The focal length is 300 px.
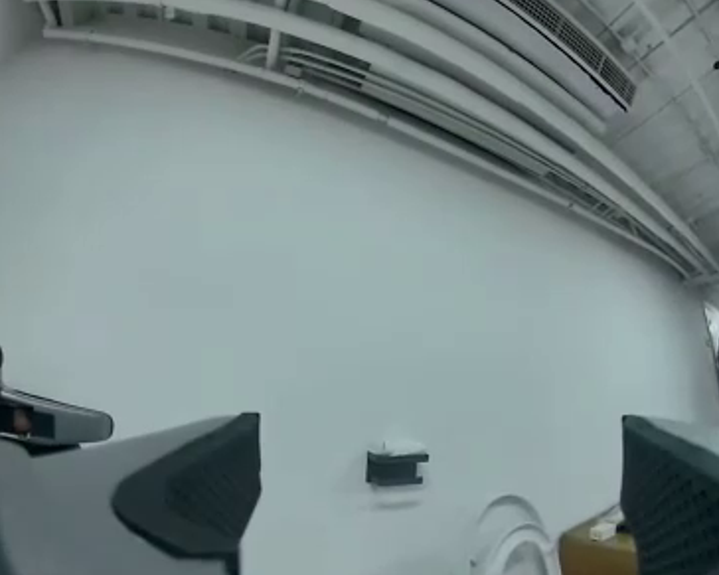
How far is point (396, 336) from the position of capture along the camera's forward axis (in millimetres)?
1047

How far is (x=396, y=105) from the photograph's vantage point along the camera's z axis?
4.590 feet

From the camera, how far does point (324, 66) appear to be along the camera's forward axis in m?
1.239

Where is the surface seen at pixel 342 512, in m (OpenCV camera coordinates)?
(-0.076, 0.667, 0.784)

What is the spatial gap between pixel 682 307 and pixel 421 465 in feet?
12.228

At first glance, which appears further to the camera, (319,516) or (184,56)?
(184,56)

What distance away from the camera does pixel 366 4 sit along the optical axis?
35.21 inches

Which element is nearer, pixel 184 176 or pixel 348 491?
pixel 348 491

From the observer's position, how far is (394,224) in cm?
122.9

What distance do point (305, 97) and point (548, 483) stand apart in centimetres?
212.0

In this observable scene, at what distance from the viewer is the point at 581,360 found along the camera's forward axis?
131.3 centimetres

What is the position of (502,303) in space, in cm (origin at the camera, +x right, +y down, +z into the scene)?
(65.6, 7.7, 126.6)

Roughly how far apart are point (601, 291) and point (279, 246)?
2005mm

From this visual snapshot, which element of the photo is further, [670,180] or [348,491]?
[670,180]

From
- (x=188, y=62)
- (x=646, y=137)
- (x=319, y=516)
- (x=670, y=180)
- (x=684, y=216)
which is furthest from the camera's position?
(x=684, y=216)

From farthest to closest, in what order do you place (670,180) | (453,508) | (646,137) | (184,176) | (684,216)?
(684,216)
(670,180)
(646,137)
(184,176)
(453,508)

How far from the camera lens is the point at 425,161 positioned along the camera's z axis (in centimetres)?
145.0

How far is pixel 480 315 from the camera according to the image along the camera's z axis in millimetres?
1201

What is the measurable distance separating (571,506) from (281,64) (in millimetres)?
2489

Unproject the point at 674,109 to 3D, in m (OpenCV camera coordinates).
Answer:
(2.008, -1.205, 1.093)

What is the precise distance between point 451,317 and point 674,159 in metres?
2.349

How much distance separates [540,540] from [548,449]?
1.745ft

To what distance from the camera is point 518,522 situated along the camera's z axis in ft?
2.272
